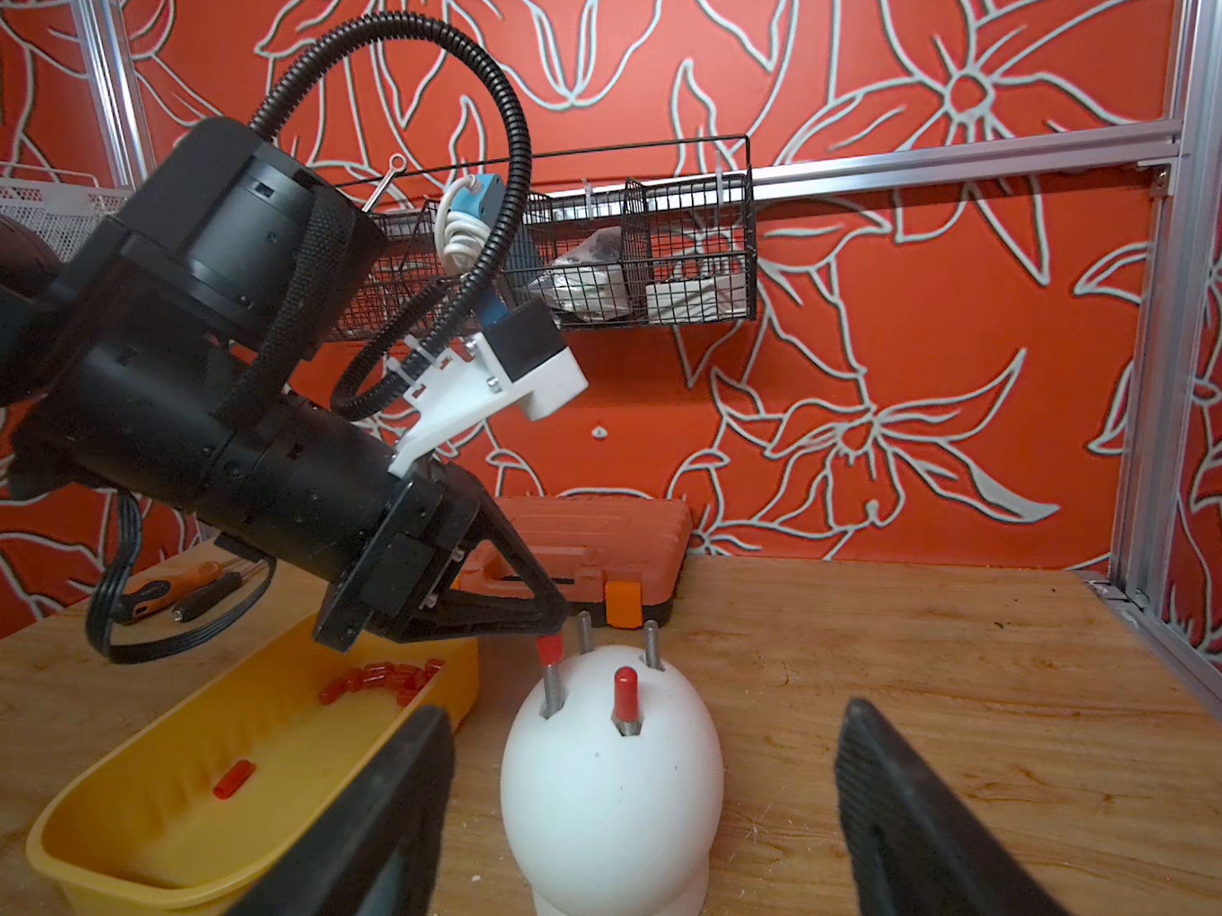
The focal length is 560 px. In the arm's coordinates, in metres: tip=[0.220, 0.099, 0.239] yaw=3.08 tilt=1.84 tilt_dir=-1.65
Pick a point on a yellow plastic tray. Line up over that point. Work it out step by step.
Yellow plastic tray: pixel (145, 849)
Going straight down, the gripper lands: below the image
Gap right in the image ~ -0.324 m
Gap up in the image ~ 0.200 m
Image right, in the arm's axes = (cos(yaw), sin(yaw)) = (cos(3.08), sin(3.08)) = (-0.998, 0.062)
Image up, in the arm's axes = (-sin(yaw), cos(yaw)) = (-0.062, -0.998)
Move = gap right * image right + gap up * image up = -0.324 * (-0.998, 0.062) + 0.200 * (-0.062, -0.998) = (0.311, -0.220) m
Goal = tip + move = (0.220, 0.099) + (0.311, -0.220) = (0.531, -0.121) m
Length of the move = sqrt(0.311**2 + (-0.220)**2) = 0.381 m
Already lined up (within 0.02 m)? 0.381 >= 0.02, so no
